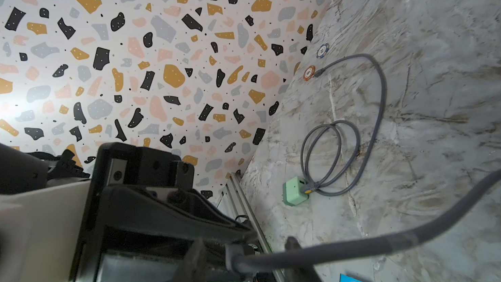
Input: Lateral shift needed to align the end effector with the green charger at pixel (x=294, y=190) (cm)?
Output: right: 9.1
Input: Teleop check — nudging the hand 10 centimetres forward, would it still be short of the green charger at pixel (x=294, y=190)? Reply YES or NO.
Output: YES
